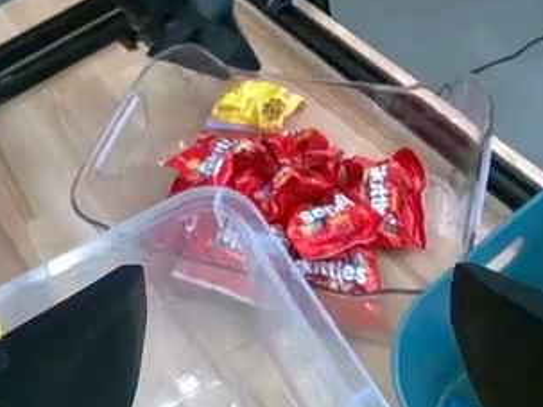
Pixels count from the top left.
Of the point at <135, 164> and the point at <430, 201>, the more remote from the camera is the point at <135, 164>.
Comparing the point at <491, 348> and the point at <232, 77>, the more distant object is the point at <232, 77>.
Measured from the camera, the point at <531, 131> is 1511 millimeters away.
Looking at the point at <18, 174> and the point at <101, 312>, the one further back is the point at <18, 174>.
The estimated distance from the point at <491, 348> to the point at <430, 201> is 370 millimeters.
